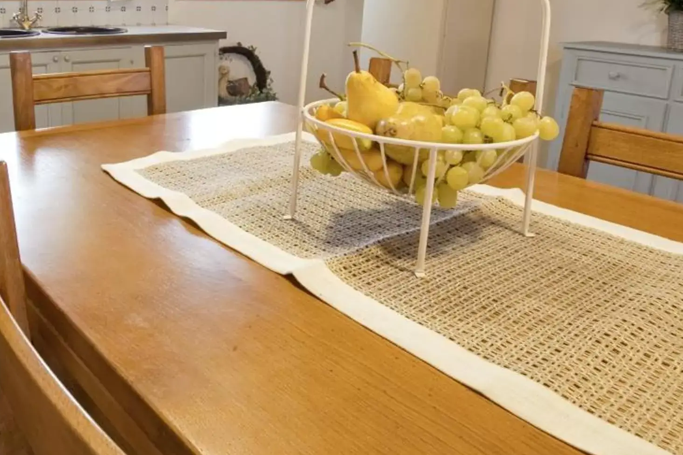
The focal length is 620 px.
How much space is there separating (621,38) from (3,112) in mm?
3169

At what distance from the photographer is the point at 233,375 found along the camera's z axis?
2.10ft

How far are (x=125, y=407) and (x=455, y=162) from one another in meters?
0.51

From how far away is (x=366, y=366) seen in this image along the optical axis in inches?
27.1

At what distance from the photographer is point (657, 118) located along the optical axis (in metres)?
3.13

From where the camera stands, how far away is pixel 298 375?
2.16ft

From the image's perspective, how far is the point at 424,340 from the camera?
0.73 metres

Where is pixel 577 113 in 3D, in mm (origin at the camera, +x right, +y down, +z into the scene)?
(502, -261, 1476)

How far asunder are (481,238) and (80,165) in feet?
2.55

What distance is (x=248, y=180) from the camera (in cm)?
118

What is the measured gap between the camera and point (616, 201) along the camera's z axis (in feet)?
4.22

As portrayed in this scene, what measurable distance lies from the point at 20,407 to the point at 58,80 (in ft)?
4.11

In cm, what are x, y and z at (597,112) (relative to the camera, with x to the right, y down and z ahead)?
(53, -26, 144)

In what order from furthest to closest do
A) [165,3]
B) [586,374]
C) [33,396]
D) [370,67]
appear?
[165,3]
[370,67]
[586,374]
[33,396]

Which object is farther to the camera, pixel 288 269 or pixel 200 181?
pixel 200 181

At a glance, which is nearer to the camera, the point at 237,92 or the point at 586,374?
the point at 586,374

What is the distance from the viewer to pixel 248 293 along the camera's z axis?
798mm

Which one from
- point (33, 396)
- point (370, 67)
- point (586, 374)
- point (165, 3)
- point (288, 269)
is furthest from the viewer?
point (165, 3)

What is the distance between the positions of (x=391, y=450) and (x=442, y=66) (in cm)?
328

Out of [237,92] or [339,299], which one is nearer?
[339,299]

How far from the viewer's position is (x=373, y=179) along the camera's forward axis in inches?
33.9

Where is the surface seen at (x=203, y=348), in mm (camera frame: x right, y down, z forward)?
(-152, 128, 676)

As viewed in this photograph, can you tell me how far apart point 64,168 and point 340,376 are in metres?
0.80
